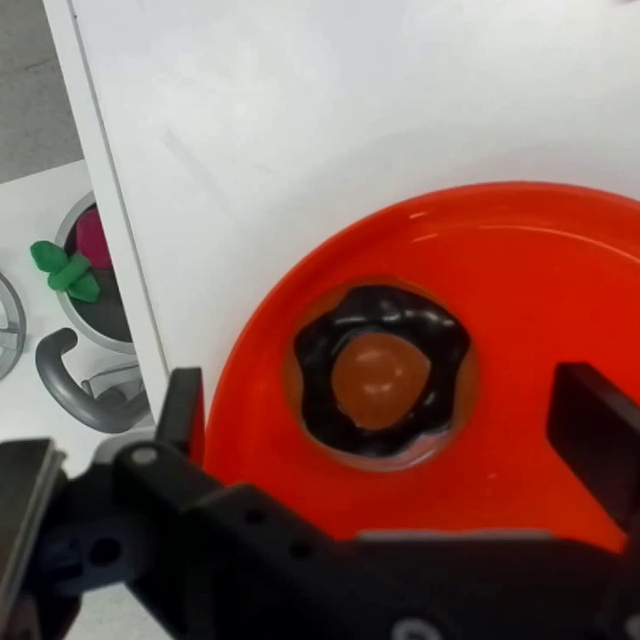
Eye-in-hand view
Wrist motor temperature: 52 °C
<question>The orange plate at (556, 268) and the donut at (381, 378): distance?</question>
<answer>6.4 centimetres</answer>
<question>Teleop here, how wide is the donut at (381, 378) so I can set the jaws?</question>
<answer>6.2 centimetres</answer>
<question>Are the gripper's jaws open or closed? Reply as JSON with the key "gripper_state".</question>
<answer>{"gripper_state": "open"}</answer>
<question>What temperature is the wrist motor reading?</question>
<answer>52 °C</answer>
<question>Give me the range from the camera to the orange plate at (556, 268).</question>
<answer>20.3 centimetres</answer>
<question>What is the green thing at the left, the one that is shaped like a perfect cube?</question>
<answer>The green thing isn't a cube; it has rounded, leaf-like lobes.</answer>
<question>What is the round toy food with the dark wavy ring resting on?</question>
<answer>On the plate</answer>
